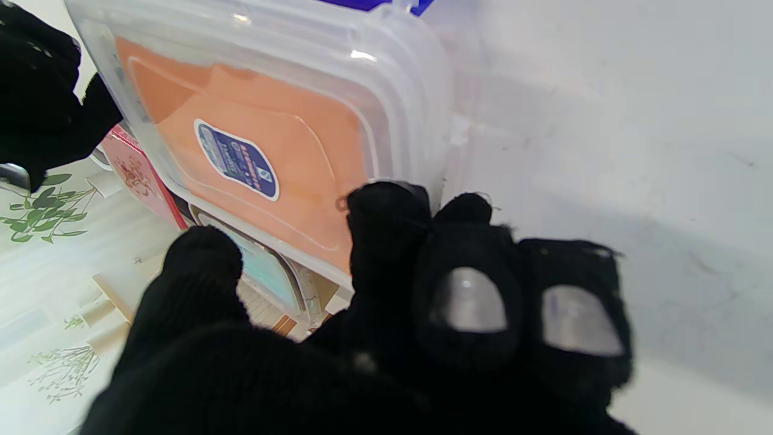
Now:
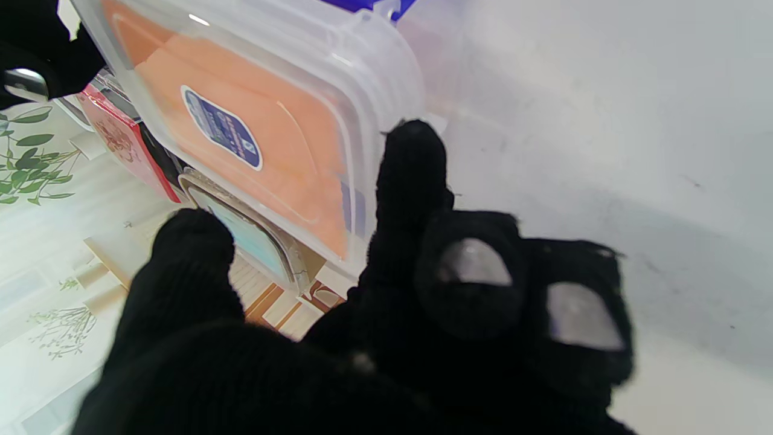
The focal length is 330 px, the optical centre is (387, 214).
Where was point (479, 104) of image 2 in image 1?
[495, 106]
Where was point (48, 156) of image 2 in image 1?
[64, 195]
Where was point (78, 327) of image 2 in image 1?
[80, 368]
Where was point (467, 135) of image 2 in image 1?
[484, 140]
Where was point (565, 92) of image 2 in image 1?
[588, 85]
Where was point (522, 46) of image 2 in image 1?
[538, 40]
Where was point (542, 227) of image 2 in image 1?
[570, 237]
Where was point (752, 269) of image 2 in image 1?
out of view
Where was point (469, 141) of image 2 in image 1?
[486, 147]
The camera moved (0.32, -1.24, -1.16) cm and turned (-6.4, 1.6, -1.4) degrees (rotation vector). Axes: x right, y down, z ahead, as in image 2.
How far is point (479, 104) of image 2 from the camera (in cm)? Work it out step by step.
Match in image 1: (495, 106)
Lens distortion: small
With the camera's turn undone = (495, 106) rotated by (6.4, -1.6, 1.4) degrees = (493, 67)
Shift in y = 67 - 104 = -37 px
Pixels from centre = 67 - 214 = -147 px
Depth = (focal length · move down - pixels from centre · move ahead) / shift = (330 · (-1.24) - (-147) · (-1.16)) / (-37) = (-409.2 - 170.52) / (-37) = -579.72 / (-37) = 15.7 cm
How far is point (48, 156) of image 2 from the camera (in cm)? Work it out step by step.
Match in image 1: (64, 195)
Lens distortion: small
With the camera's turn undone = (64, 195) rotated by (6.4, -1.6, 1.4) degrees = (42, 148)
Shift in y = 148 - 156 = -8 px, too small to triangulate
Estimated depth ≈ 69.1 cm
